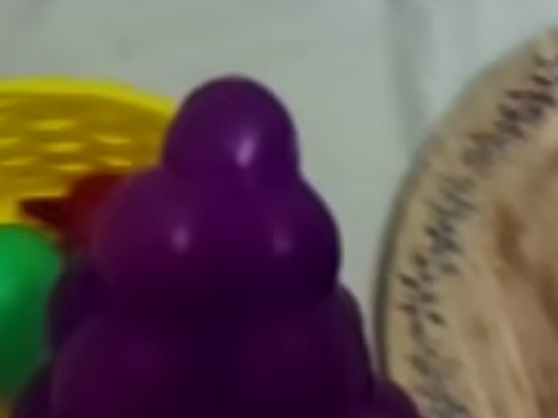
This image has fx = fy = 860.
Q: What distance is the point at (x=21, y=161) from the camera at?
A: 36.9 centimetres
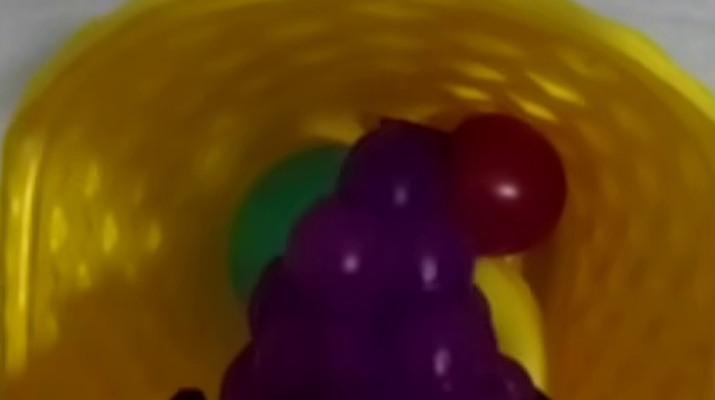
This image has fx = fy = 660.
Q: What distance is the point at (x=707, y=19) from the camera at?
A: 24.5 centimetres
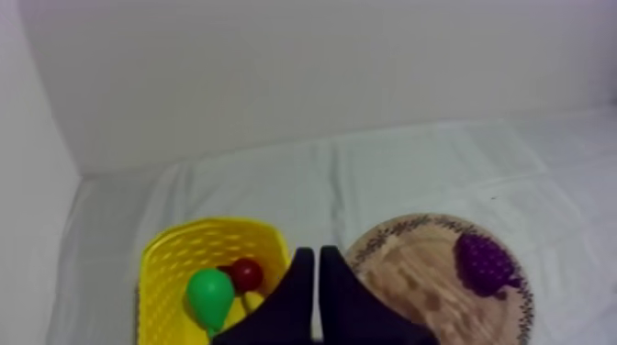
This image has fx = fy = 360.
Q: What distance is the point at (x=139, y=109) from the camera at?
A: 62.8 centimetres
